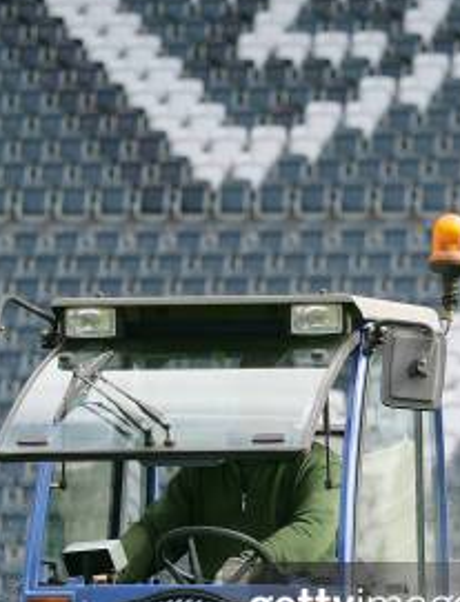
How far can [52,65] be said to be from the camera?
54400mm

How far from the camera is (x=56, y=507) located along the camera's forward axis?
20619 mm

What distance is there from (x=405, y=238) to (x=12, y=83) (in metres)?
5.72

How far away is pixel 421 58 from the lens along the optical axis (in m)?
53.0

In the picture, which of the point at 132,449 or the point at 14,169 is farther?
the point at 14,169

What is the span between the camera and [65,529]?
67.7ft

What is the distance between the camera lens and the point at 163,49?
54272 mm

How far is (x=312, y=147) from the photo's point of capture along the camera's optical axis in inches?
2053

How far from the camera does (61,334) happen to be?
2043cm

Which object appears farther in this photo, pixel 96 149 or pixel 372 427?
pixel 96 149

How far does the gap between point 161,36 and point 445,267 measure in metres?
34.8

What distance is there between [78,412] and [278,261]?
30114mm

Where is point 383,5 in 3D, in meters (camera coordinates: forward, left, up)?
(53.92, -1.42, 2.74)

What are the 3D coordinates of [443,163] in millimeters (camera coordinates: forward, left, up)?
(51301, -1884, 1217)

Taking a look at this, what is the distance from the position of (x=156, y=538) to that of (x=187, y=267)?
30.1m

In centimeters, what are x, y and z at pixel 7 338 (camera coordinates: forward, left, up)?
(4995, 191, -32)

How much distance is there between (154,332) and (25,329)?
30.1 meters

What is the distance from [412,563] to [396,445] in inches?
17.4

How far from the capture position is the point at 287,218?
51.0 meters

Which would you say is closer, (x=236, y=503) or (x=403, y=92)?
(x=236, y=503)

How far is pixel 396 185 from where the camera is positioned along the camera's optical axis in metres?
51.2
